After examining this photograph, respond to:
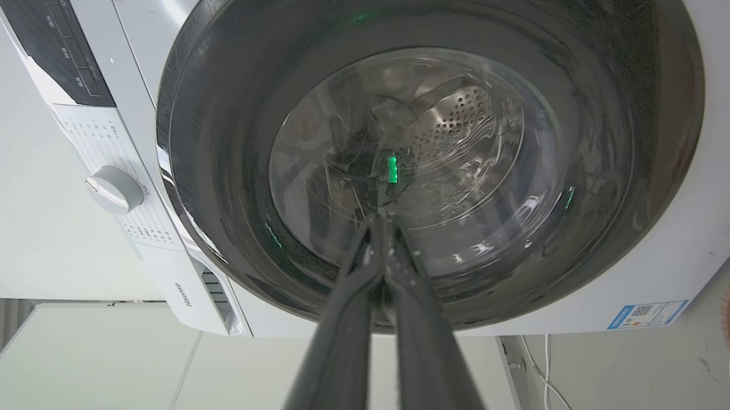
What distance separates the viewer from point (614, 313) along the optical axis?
1.624 feet

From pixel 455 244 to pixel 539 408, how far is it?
987mm

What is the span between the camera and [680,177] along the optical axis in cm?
29.8

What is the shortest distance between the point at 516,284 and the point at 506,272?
1.9 centimetres

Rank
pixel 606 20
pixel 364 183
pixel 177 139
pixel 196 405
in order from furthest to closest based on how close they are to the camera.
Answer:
pixel 196 405 > pixel 364 183 > pixel 177 139 > pixel 606 20

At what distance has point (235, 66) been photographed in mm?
252

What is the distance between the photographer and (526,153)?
0.343 m

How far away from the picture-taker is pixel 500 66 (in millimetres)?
265

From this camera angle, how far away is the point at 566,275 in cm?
39.4

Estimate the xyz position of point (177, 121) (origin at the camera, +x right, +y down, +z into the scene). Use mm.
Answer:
(-158, -71, 287)

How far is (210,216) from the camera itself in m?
0.353

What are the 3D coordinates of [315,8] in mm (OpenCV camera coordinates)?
(-33, -130, 222)

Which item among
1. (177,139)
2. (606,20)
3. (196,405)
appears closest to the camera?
(606,20)

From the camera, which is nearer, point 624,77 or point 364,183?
point 624,77

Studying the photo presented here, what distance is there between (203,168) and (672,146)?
41.8 centimetres

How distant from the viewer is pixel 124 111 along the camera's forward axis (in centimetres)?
35.9

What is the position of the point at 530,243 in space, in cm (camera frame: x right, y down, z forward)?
(19.7, 4.7, 39.5)

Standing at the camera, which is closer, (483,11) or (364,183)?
(483,11)

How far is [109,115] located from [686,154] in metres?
0.568

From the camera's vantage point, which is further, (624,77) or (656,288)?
(656,288)

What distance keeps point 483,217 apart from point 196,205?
0.335 metres

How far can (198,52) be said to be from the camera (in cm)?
24.7

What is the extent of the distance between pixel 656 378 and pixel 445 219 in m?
0.572
